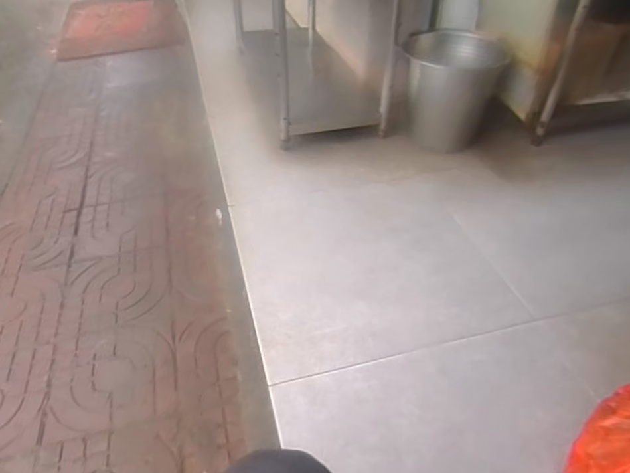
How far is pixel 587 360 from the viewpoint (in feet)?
2.800

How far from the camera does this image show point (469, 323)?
97.1 cm

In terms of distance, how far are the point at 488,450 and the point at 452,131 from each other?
0.892m

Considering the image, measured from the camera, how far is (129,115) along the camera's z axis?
176.9 centimetres

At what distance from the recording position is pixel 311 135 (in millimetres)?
1490

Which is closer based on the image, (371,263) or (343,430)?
(343,430)

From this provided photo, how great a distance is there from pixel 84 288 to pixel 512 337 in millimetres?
973

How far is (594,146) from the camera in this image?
1.503 m

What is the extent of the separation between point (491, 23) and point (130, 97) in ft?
4.488

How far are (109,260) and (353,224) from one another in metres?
0.641

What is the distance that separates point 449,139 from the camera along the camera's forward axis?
1.370m

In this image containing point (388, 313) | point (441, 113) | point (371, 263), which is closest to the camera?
point (388, 313)

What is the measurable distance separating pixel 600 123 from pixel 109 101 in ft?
5.862

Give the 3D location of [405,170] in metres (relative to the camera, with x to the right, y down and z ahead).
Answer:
(0.267, -0.196, 1.360)

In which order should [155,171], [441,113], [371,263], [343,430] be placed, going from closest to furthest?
[343,430] < [371,263] < [441,113] < [155,171]

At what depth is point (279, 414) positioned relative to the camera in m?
0.821

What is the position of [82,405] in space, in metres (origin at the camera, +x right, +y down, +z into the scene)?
(-0.449, 0.327, 0.888)

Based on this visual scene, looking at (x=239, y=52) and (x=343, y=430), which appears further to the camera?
(x=239, y=52)

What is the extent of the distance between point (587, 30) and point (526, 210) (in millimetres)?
574

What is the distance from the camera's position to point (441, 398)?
2.786ft

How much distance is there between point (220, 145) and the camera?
145.9 cm

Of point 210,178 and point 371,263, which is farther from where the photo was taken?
point 210,178

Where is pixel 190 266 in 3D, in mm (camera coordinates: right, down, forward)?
(-316, 76, 1161)
